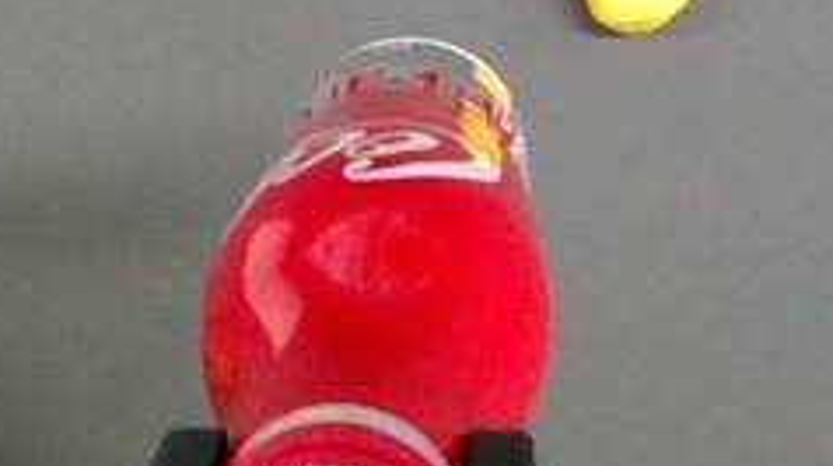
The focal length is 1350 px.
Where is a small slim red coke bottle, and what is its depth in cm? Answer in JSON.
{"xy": [376, 320], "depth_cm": 16.8}
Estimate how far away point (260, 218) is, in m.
0.19
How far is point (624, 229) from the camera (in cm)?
65.2
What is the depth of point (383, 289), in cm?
17.2
